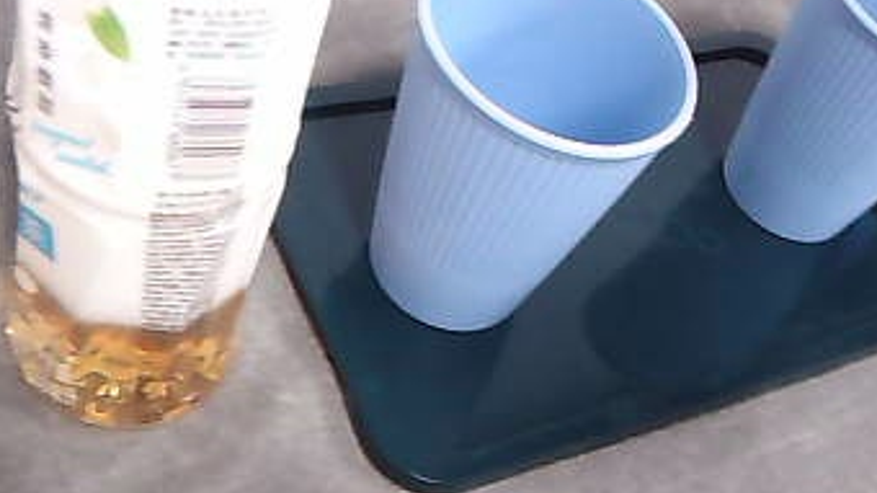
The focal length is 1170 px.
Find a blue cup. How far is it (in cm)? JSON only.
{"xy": [550, 81], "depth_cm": 37.3}
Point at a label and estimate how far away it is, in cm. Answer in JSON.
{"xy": [153, 81], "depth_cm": 22.4}
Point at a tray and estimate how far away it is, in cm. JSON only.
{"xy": [682, 313], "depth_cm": 42.3}
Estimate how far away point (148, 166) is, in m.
0.242
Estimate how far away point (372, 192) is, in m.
0.410
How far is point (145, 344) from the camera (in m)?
0.299
